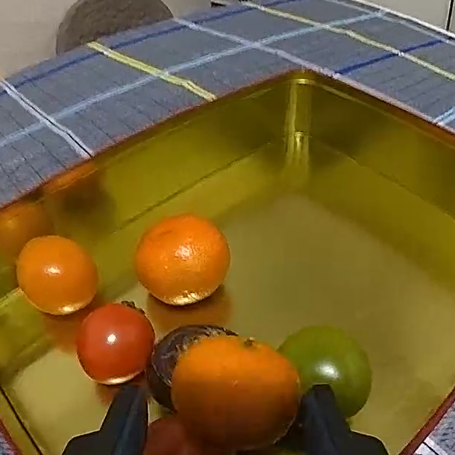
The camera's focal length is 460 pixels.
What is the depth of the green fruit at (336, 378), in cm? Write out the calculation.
Actual size ≈ 3.4 cm
Edge pixels: (308, 326), (356, 413)
Apparent size = √((356 − 308)² + (413 − 326)²) = 99 px
Depth = focal length × actual size / apparent size = 460 × 3.4 / 99 = 15.8 cm
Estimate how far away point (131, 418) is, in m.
0.097
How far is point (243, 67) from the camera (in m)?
0.377
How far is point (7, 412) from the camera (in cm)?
14.8
